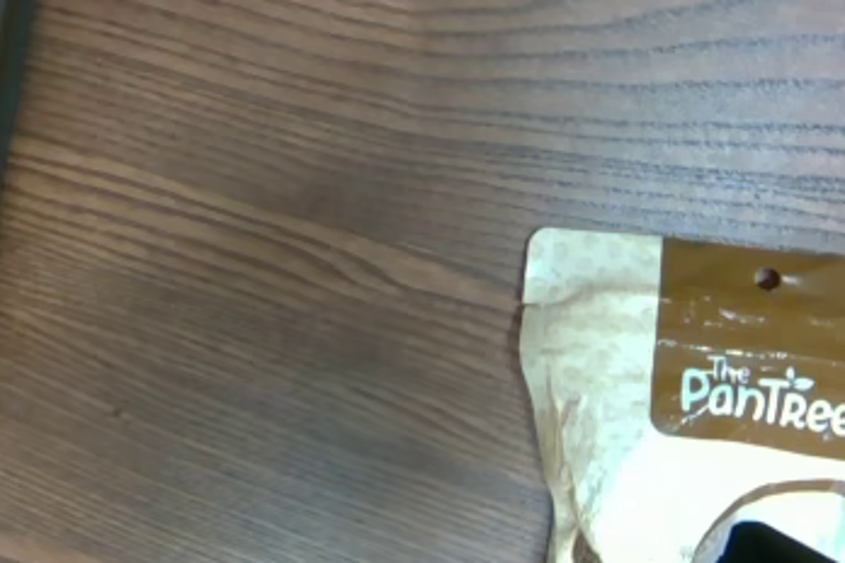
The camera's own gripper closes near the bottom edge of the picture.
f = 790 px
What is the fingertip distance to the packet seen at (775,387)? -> 20.5cm
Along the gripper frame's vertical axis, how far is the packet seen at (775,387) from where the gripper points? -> 6.7cm down
